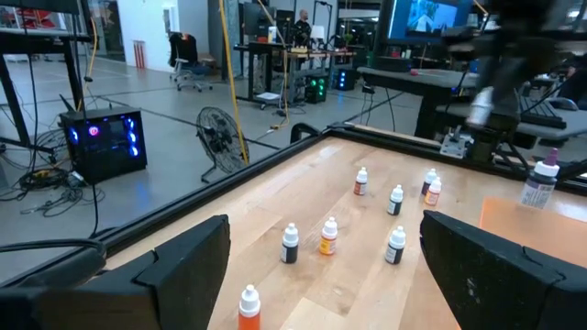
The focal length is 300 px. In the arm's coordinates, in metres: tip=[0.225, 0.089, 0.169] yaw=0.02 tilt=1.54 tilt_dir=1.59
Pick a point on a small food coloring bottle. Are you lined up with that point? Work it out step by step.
Small food coloring bottle: pixel (331, 227)
Spot straight below the gripper: below the picture
Offset right in the picture ≈ 0.045 m
Offset up in the picture ≈ 0.214 m
Picture right, in the arm's axes = (cos(yaw), sin(yaw)) = (cos(0.02), sin(0.02)) = (1.000, 0.020)
Picture up, in the arm's axes = (-sin(yaw), cos(yaw)) = (-0.020, 1.000)
Move = offset right × picture right + offset up × picture up = 0.045 × (1.000, 0.020) + 0.214 × (-0.020, 1.000) = (0.041, 0.215) m
New position = tip + move = (0.225, 0.089) + (0.041, 0.215) = (0.266, 0.304) m
Distance to move = √(0.041² + 0.215²) = 0.219 m
Lined up (within 0.02 m)? 0.219 ≥ 0.02, so no
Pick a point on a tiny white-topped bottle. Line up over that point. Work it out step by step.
Tiny white-topped bottle: pixel (396, 197)
Spot straight below the gripper: below the picture
Offset right in the picture ≈ 0.158 m
Offset up in the picture ≈ 0.315 m
Picture right, in the arm's axes = (cos(yaw), sin(yaw)) = (cos(0.02), sin(0.02)) = (1.000, 0.020)
Picture up, in the arm's axes = (-sin(yaw), cos(yaw)) = (-0.020, 1.000)
Move = offset right × picture right + offset up × picture up = 0.158 × (1.000, 0.020) + 0.315 × (-0.020, 1.000) = (0.152, 0.318) m
New position = tip + move = (0.225, 0.089) + (0.152, 0.318) = (0.377, 0.407) m
Distance to move = √(0.152² + 0.318²) = 0.352 m
Lined up to begin with (within 0.02 m)? 0.352 ≥ 0.02, so no
